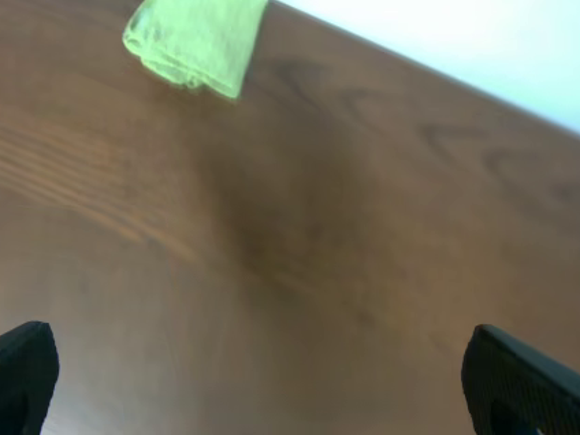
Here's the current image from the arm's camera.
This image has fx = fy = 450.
1. Along the line the hand is pointing, how far ahead of the fingertips does the light green cloth near x=193, y=25 lie?
Approximately 43.3 centimetres.
2. In the wrist camera image, does the gripper need to move up or down to point straight at the light green cloth near x=193, y=25?
Up.
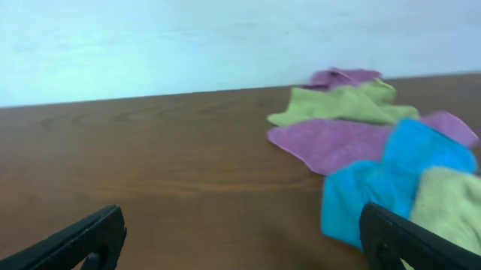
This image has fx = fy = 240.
3. Along the line the hand is pointing, how far ahead of the fingertips does the blue cloth near x=381, y=182 lie?
Approximately 13.9 centimetres.
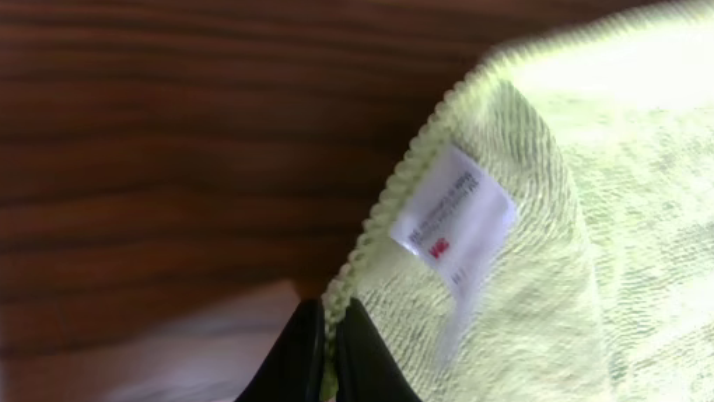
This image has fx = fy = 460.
4. Along the line the hand is pointing, how far ahead of the fingertips does the tag lie?
Approximately 2.8 centimetres.
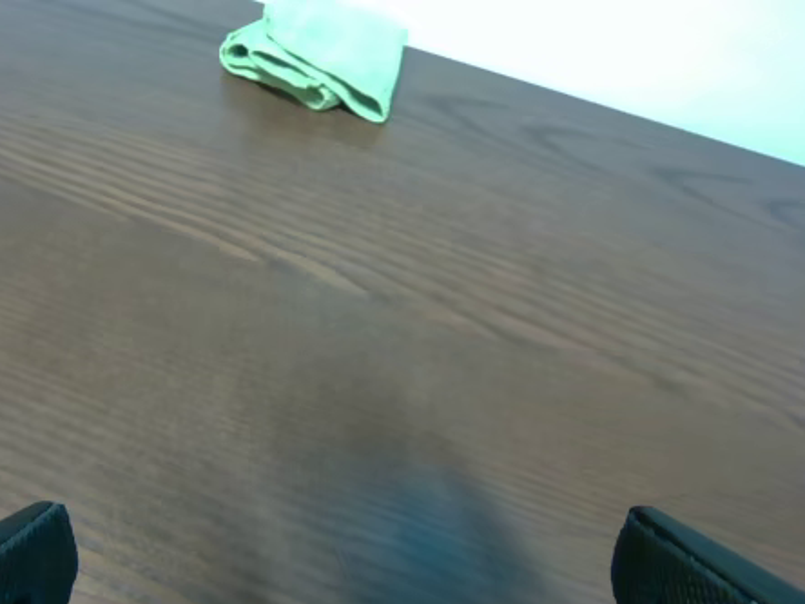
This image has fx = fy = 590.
5. Along the line the hand is pointing, how far ahead of the fingertips does the light green cloth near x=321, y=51 lie?
Approximately 40.9 centimetres.
